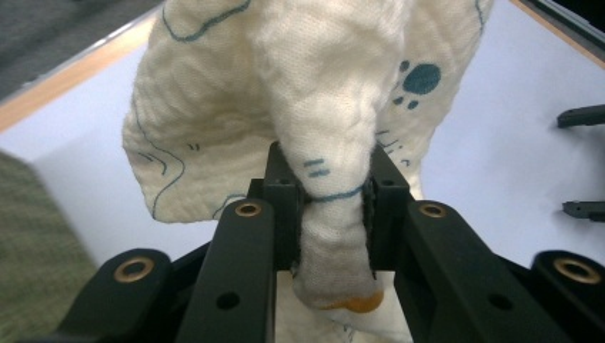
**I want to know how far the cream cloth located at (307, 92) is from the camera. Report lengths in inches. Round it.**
Roughly 3in from the viewpoint.

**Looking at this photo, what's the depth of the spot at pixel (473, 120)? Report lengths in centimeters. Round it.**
Around 33cm.

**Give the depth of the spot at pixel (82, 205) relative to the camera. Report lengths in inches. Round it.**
About 11in.

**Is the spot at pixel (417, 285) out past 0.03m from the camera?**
Yes.

